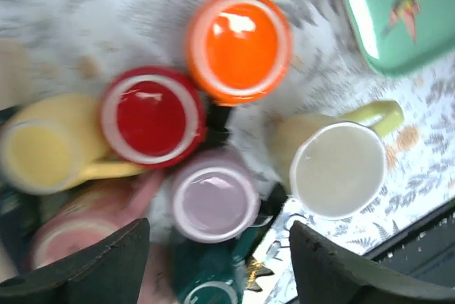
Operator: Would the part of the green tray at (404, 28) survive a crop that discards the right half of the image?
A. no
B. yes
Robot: A
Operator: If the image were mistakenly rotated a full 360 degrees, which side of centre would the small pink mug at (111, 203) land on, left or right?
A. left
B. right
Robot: A
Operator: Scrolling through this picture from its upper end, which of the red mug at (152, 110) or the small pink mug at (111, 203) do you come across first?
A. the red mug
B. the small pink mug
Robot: A
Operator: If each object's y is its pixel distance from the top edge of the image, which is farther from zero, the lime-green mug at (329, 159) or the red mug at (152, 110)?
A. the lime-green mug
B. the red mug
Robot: A
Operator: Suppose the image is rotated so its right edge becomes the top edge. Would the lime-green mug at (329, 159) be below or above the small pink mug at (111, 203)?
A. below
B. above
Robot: B
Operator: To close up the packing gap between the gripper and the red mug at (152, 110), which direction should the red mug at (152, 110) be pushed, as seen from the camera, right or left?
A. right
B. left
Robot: A
